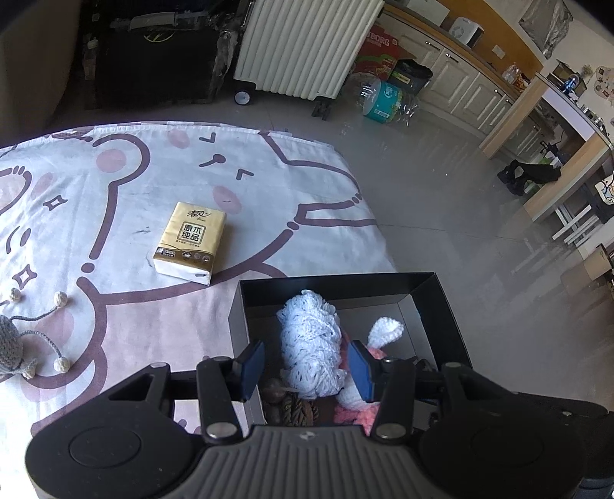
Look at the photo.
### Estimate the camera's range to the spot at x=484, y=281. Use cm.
Approx. 72.6 cm

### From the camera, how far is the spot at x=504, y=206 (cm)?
Approx. 112.9 cm

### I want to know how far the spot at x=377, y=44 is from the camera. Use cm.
Approx. 86.1 cm

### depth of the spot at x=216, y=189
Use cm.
Approx. 31.8 cm

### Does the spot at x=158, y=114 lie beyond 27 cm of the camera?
Yes

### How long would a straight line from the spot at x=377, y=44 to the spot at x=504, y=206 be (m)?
Approx. 0.959 m

